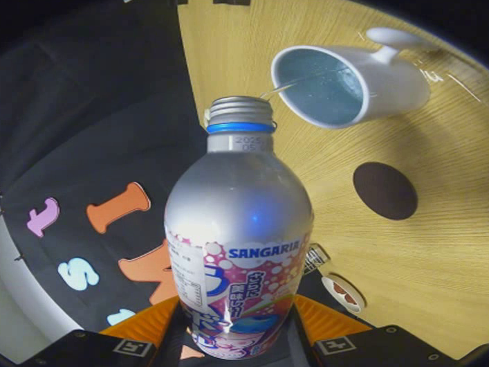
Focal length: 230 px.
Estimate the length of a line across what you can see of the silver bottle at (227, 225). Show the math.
Real size ≈ 5.8 cm
Edge pixels: (165, 211), (308, 243)
Size in the image = √((308 - 165)² + (243 - 211)²) = 147 px
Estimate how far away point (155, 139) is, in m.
0.727
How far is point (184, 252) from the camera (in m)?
0.084
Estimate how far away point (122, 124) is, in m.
0.682
